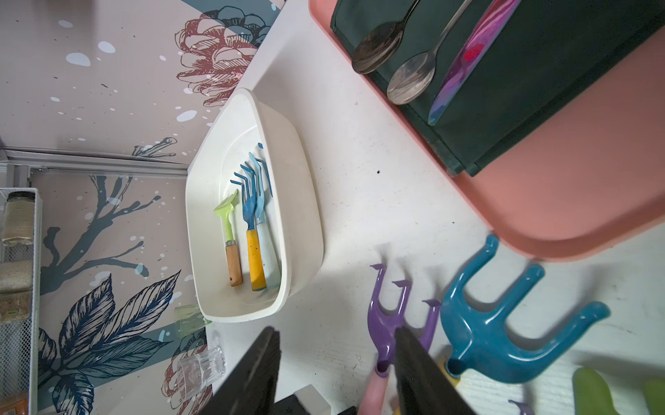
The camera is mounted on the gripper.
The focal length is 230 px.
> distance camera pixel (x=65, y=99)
~50.2 cm
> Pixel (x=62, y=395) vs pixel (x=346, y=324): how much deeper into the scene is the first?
~24.2 cm
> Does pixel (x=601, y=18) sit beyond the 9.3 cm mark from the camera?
Yep
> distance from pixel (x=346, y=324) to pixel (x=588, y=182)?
~25.3 cm
